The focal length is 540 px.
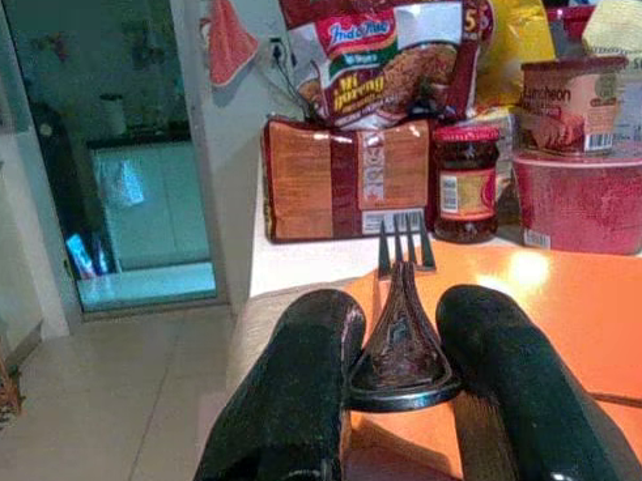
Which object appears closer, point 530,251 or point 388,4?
point 530,251

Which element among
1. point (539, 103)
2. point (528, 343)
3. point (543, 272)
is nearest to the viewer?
point (528, 343)

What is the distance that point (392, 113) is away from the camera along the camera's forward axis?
501mm

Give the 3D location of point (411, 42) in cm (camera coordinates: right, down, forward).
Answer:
(8.1, -17.8, 47.6)

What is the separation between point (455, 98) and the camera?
49.7 cm

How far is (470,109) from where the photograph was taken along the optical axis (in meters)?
0.506

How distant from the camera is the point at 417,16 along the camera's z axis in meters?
0.469

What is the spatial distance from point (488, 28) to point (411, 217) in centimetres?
19.6

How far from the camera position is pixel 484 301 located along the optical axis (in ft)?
0.288

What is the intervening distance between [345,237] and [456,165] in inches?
5.10

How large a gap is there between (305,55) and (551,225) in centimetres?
27.0

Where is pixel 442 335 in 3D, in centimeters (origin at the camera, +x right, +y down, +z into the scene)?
(2.2, 1.7, 9.3)

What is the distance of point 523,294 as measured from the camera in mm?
272

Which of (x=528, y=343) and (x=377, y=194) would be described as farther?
(x=377, y=194)

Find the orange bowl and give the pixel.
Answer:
(613, 340)

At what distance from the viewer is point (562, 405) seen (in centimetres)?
6.1

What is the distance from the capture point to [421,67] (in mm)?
483

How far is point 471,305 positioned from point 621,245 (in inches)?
15.23
